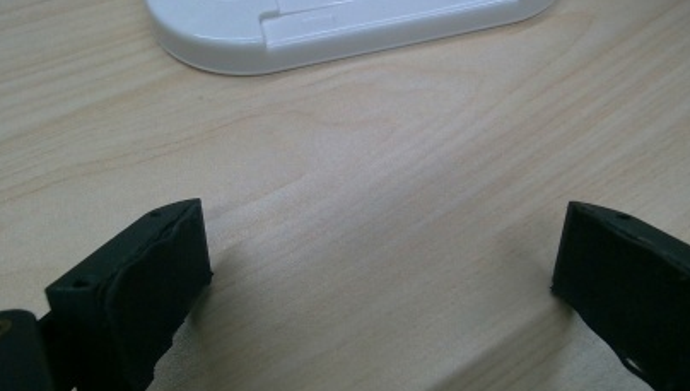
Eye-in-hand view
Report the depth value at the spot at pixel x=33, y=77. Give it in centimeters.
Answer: 13.2 centimeters.
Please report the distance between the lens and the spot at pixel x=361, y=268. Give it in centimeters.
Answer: 10.0 centimeters.
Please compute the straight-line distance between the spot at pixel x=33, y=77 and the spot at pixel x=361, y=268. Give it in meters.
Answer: 0.135 meters.
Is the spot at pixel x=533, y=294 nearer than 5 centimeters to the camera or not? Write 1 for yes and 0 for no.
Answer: 0
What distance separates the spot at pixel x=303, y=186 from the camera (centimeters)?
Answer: 11.1 centimeters.
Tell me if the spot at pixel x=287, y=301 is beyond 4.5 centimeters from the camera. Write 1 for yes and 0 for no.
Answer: 1
